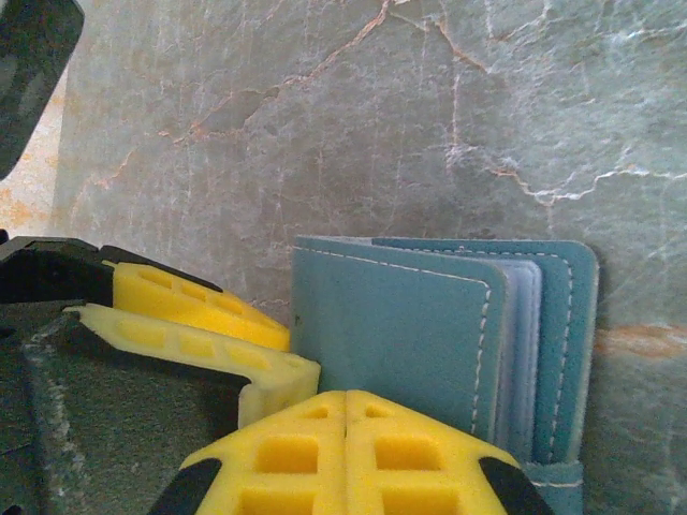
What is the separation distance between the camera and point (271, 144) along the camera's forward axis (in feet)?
0.53

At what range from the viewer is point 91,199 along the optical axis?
0.35 meters

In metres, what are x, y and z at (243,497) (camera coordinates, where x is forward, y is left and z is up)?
(0.058, 0.015, -0.034)

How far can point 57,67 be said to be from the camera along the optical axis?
0.10 meters

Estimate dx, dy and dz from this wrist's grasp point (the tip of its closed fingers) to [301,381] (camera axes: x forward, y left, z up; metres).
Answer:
(0.004, 0.011, 0.006)

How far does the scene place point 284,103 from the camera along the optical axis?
0.16 meters

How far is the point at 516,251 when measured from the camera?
0.288 feet

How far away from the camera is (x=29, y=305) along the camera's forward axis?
0.09 meters

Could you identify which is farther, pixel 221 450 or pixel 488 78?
pixel 488 78

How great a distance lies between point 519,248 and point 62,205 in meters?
0.47

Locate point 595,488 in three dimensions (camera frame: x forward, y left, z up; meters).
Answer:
(0.080, -0.048, -0.045)

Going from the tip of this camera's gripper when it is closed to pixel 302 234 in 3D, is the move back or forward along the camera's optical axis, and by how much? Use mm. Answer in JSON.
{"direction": "forward", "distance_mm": 53}

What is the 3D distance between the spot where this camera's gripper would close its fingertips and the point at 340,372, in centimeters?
1.3

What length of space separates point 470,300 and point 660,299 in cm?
3.3

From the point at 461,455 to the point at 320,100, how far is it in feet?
0.38

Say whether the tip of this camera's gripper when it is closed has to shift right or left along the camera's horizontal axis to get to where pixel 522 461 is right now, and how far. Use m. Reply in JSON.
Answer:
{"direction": "right", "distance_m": 0.032}

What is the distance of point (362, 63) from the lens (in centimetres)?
12.8

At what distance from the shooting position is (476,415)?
7.8 centimetres

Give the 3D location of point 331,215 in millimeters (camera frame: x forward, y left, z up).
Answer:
(136, 5, 13)

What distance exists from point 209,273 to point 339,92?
104mm

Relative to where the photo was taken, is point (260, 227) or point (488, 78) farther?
point (260, 227)

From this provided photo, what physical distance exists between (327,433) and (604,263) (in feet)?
0.20

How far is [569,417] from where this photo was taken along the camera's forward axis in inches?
3.07

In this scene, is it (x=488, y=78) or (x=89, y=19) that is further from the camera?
(x=89, y=19)

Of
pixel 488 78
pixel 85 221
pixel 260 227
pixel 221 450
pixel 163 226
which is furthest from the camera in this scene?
pixel 85 221

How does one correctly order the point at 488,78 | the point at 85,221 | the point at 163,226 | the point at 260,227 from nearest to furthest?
the point at 488,78 → the point at 260,227 → the point at 163,226 → the point at 85,221

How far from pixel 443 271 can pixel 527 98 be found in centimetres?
4.4
